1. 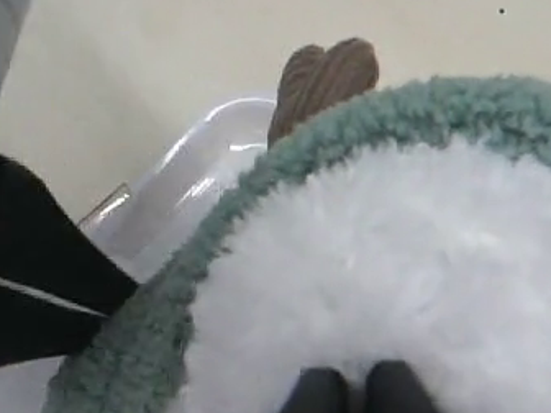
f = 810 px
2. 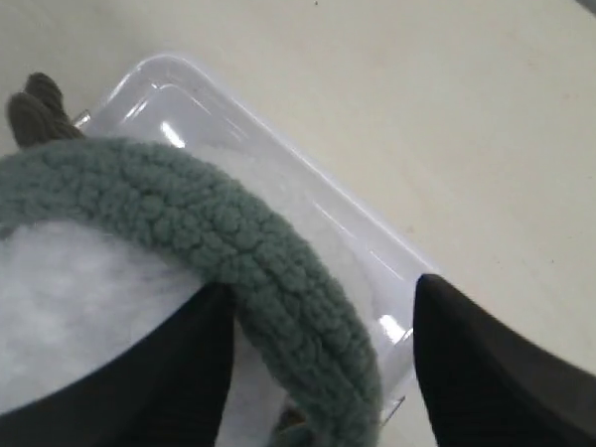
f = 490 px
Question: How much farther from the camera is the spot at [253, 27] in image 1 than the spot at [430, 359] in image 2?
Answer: 9.1 inches

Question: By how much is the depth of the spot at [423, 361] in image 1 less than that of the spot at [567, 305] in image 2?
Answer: 7.6 inches

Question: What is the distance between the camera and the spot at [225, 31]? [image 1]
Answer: 13.4 inches

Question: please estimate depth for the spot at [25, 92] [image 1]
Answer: 13.7 inches

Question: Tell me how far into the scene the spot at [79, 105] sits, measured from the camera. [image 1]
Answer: 13.5 inches

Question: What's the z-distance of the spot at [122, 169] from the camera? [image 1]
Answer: 13.1 inches

